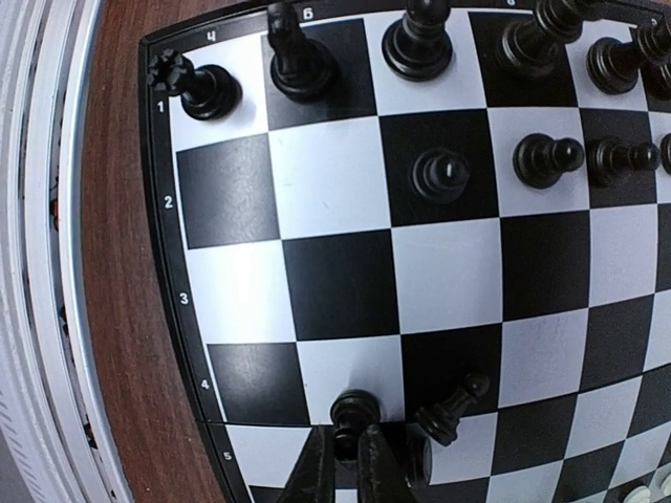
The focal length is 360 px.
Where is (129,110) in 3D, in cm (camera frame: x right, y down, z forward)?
(-8.4, -5.5, 11.7)

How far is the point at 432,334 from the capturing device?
101 millimetres

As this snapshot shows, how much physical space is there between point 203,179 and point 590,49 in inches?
5.01

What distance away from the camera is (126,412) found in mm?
139

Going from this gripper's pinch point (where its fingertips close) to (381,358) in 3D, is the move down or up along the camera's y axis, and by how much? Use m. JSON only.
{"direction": "up", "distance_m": 0.021}

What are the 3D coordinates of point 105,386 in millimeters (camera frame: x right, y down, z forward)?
(-115, 67, 138)

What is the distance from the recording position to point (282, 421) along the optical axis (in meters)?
0.111

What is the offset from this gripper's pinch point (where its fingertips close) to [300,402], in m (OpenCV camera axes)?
(-0.015, -0.004, 0.017)

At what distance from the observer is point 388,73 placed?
9.1 cm

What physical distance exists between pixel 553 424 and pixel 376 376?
70 mm

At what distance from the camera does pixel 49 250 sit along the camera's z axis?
0.131 m

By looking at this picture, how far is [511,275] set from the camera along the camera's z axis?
9.6cm

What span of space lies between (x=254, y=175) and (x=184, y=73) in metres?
0.036

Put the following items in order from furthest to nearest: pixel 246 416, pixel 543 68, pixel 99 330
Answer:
pixel 99 330, pixel 246 416, pixel 543 68

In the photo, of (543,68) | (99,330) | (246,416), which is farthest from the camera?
(99,330)

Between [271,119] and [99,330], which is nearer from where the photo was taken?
[271,119]

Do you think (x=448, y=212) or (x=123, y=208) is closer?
(x=448, y=212)

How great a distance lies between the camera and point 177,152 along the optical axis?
10.1 centimetres

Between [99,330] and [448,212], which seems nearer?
[448,212]

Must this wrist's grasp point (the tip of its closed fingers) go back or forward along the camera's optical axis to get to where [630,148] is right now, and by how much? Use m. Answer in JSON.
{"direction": "back", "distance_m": 0.021}

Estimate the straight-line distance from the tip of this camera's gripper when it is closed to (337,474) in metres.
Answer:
0.035

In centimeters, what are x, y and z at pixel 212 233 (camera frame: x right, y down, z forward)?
(-3.9, -0.5, 10.4)

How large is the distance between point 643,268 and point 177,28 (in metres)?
0.177

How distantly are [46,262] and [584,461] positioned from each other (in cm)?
25.6

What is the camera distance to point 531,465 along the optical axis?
0.345ft

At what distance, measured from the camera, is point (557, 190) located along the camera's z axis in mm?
91

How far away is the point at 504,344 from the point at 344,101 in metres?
0.086
